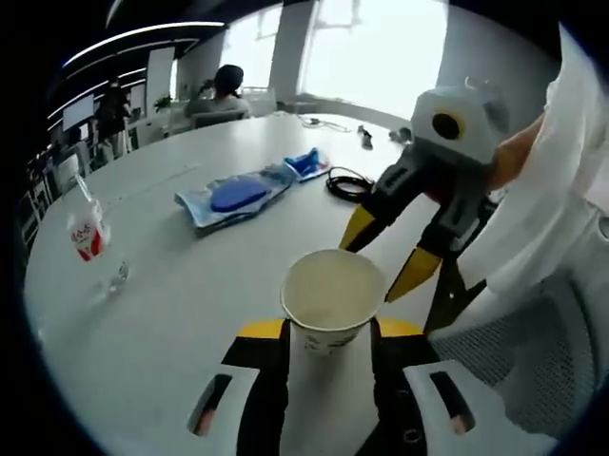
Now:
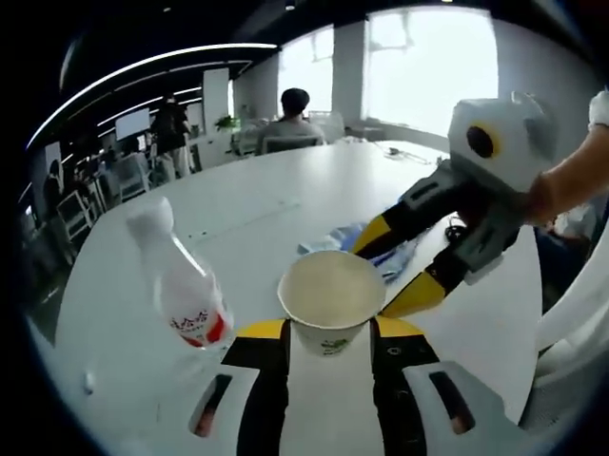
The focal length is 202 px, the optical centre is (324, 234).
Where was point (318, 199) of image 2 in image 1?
[216, 161]
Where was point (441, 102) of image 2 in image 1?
[378, 78]
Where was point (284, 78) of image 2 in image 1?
[226, 56]
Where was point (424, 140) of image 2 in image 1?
[356, 113]
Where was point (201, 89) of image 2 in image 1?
[145, 70]
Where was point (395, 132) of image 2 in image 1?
[327, 106]
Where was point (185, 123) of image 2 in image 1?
[125, 106]
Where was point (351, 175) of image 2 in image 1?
[257, 140]
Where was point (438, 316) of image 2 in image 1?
[288, 246]
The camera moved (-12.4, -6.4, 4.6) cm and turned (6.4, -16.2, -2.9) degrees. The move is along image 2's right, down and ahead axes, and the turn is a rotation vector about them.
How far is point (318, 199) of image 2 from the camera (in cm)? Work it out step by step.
Same point in image 1: (216, 161)
Lens distortion: too large to triangulate
Depth by eye ≈ 50.0 cm
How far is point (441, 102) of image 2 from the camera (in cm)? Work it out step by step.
Same point in image 1: (378, 78)
Lens distortion: too large to triangulate
Depth by eye ≈ 159.9 cm
